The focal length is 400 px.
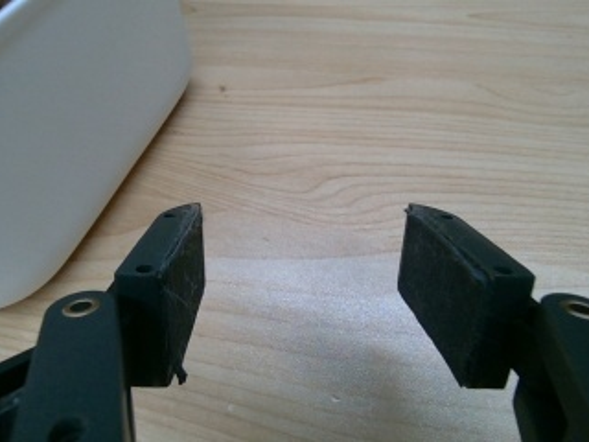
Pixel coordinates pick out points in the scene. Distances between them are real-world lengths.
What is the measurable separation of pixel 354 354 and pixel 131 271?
86 mm

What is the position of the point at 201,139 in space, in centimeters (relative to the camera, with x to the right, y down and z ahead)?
(-4.6, -4.0, 19.5)

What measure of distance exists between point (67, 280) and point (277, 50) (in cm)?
16.5

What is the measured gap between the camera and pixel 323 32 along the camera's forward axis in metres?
0.236

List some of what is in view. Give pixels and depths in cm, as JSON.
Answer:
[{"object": "bin wall", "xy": [19, 157], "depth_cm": 11.6}]

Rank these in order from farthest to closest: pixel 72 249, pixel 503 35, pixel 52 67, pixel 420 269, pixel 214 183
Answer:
pixel 503 35 → pixel 214 183 → pixel 72 249 → pixel 52 67 → pixel 420 269

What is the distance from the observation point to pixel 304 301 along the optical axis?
144 mm

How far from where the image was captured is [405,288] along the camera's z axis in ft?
0.348

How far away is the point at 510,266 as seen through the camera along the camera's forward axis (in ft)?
0.245

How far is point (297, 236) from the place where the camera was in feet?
0.522

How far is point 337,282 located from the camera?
0.481 ft

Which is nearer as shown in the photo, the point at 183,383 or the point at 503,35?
the point at 183,383

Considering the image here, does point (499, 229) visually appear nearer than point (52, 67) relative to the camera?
No

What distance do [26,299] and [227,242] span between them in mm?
83

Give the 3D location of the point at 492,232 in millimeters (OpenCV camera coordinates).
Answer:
(74, 4, 154)

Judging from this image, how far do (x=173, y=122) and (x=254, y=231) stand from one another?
8.2cm

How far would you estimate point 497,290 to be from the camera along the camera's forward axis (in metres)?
0.072

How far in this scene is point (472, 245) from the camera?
8.2 cm
